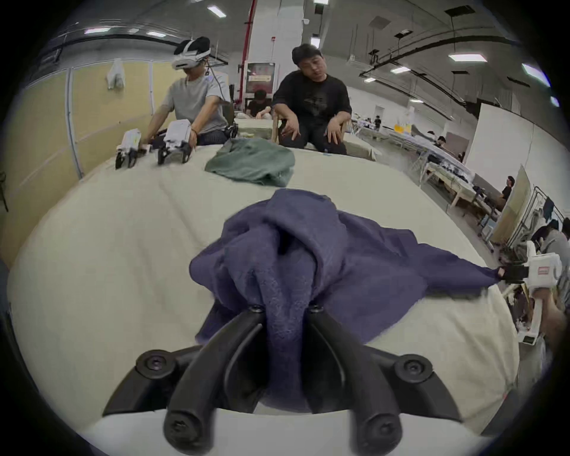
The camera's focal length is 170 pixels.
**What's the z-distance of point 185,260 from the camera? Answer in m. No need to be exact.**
The depth is 0.23 metres.

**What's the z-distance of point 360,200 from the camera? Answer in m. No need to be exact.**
The depth is 0.44 metres.

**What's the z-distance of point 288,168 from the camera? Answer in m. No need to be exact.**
The depth is 0.49 metres.

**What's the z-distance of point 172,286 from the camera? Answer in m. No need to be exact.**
The depth is 0.19 metres.

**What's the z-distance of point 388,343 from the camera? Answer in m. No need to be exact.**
The depth is 0.16 metres.

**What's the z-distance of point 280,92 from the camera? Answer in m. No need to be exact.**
The depth is 0.92 metres.

